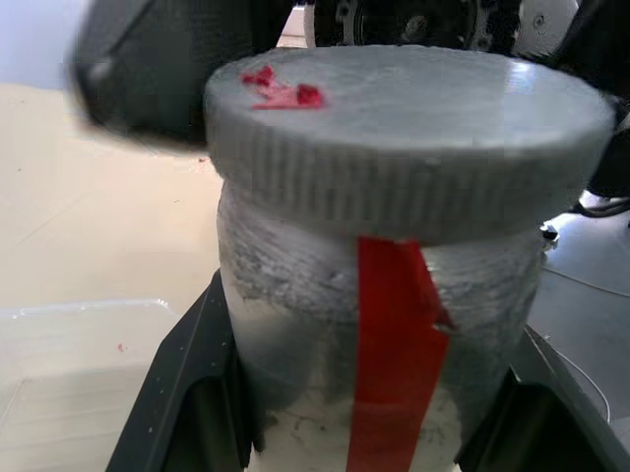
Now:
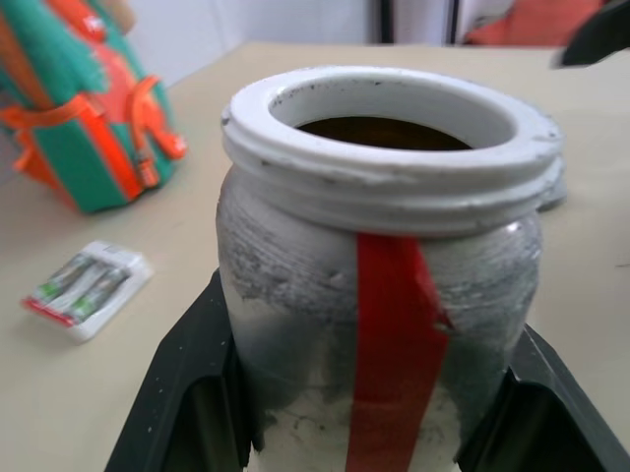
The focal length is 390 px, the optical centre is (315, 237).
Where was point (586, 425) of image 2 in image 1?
on the gripper
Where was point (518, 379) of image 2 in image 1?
on the gripper
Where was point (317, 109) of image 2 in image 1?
out of view
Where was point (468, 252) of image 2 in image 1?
moved
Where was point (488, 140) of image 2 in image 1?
out of view
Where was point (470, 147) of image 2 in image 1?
out of view
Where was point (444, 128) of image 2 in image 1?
out of view
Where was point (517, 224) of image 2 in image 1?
moved
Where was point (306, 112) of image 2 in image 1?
out of view
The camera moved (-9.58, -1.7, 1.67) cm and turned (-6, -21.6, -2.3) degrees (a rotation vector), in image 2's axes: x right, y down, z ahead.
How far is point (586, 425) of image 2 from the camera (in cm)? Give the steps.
In image 1: it moves with the camera, so can't triangulate
Depth: about 5.5 cm
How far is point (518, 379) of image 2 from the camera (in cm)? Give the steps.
In image 1: it moves with the camera, so can't triangulate
Depth: about 5.8 cm
